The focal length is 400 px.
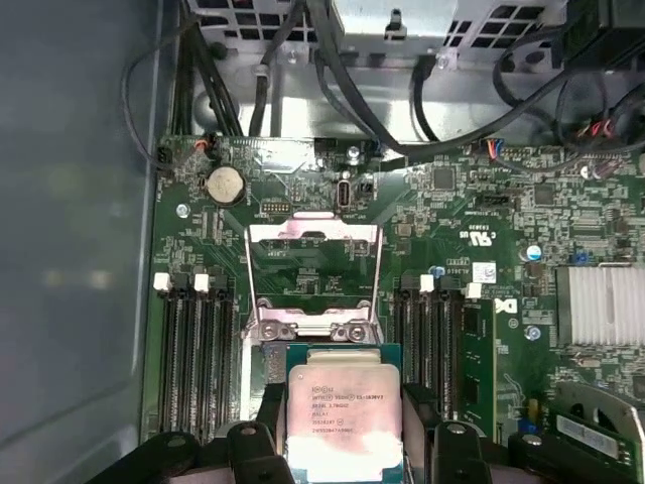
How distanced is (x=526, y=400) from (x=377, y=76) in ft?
0.680

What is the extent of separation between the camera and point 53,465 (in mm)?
145

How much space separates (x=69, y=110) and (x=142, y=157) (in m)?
0.063

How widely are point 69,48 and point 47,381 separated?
0.121 metres

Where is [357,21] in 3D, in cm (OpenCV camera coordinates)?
(1.4, -8.4, 14.9)

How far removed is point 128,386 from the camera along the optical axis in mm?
201

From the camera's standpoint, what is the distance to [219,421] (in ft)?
0.687

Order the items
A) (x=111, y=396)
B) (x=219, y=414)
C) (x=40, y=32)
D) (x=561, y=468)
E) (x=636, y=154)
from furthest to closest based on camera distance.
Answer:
1. (x=636, y=154)
2. (x=219, y=414)
3. (x=111, y=396)
4. (x=40, y=32)
5. (x=561, y=468)

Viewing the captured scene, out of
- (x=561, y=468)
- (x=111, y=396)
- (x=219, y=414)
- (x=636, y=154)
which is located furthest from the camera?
(x=636, y=154)

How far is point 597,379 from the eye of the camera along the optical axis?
217 millimetres

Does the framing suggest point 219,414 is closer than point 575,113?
Yes

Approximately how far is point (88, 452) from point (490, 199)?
22.8 cm

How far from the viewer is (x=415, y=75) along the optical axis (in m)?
0.244

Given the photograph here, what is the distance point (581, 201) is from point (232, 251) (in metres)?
0.200

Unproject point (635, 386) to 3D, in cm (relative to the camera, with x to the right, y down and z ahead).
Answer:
(17.3, 7.7, 21.7)

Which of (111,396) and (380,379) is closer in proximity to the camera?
(380,379)

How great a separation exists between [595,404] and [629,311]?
70mm

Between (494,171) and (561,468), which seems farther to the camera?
(494,171)

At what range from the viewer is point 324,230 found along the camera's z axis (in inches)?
8.65

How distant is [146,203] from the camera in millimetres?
217

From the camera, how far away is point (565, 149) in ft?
0.757

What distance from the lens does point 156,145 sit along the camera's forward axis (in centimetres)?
22.3

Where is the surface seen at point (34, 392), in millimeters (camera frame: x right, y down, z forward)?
(-97, 49, 134)
